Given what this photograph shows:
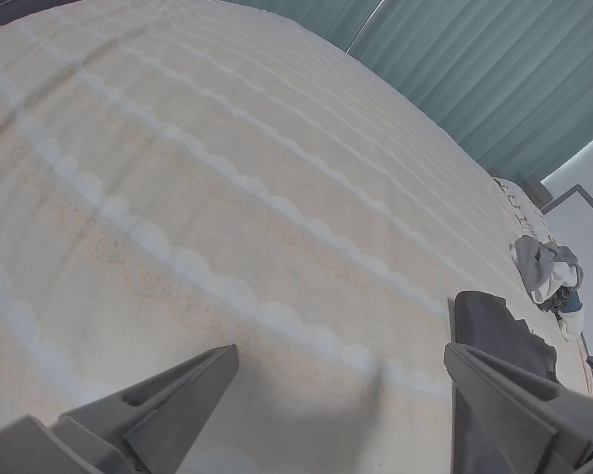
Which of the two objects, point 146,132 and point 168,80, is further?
point 168,80

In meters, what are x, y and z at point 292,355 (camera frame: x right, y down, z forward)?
(-0.004, 0.063, 0.112)

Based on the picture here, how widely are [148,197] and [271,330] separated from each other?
10.6 cm

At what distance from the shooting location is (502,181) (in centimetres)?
97.8

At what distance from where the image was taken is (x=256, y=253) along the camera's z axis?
139 mm

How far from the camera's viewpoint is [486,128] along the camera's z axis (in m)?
1.095

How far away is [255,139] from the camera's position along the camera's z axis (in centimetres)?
19.9

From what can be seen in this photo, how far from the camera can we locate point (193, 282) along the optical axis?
11.4 centimetres

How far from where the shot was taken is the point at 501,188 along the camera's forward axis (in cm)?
96.7

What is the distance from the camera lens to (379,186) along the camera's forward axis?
0.250 metres

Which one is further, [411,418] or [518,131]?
[518,131]

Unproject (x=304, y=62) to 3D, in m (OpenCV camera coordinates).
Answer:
(0.004, -0.395, 0.436)

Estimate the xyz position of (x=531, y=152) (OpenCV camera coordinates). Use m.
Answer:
(1.652, -0.637, 1.018)

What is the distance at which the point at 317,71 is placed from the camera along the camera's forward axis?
0.431 metres

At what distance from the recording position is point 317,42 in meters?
0.744

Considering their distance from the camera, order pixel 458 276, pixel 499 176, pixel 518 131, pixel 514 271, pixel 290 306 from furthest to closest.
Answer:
1. pixel 499 176
2. pixel 518 131
3. pixel 514 271
4. pixel 458 276
5. pixel 290 306

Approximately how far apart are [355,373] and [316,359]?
0.087 ft

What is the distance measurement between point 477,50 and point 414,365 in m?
1.704

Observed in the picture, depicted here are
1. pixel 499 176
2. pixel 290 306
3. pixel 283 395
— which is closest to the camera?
pixel 283 395

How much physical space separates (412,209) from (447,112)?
1463 millimetres

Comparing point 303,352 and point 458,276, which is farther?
point 458,276

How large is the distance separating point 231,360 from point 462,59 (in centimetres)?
172.3

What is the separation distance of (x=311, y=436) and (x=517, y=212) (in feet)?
4.283
